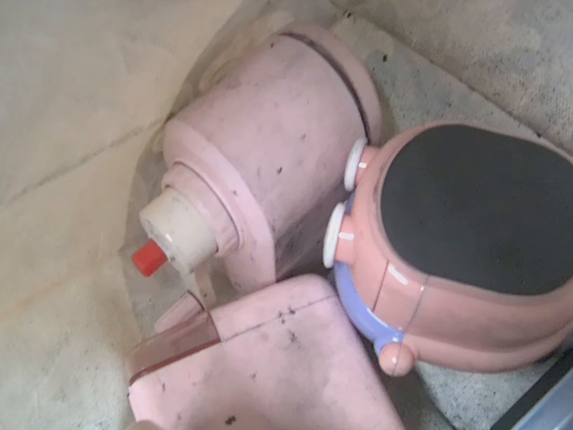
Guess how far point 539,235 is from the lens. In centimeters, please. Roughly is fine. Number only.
17
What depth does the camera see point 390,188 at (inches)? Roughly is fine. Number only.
7
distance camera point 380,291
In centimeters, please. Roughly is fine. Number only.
17
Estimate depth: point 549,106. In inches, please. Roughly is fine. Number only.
11
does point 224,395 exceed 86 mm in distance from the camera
yes
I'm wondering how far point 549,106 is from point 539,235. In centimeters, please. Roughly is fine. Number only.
14
